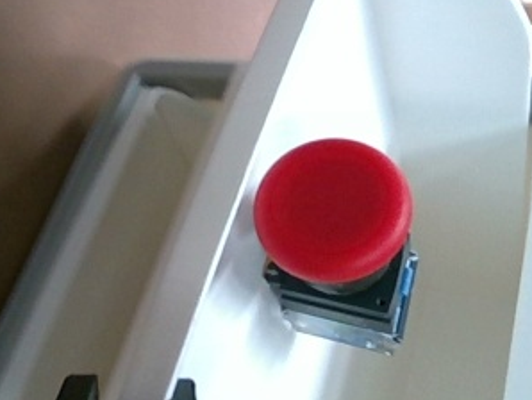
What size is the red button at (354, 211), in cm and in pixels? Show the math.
Actual size ≈ 3.7 cm
Edge pixels: (254, 211), (411, 211)
Size in pixels = 411 − 254 = 157 px
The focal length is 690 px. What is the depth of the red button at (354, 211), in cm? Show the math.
Depth = focal length × actual size ÷ size in pixels = 690 × 3.7 ÷ 157 = 16.3 cm
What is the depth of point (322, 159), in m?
0.173
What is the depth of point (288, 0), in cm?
19.5
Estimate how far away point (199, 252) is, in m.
0.155
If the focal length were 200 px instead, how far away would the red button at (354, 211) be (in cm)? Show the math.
Depth = focal length × actual size ÷ size in pixels = 200 × 3.7 ÷ 157 = 4.7 cm
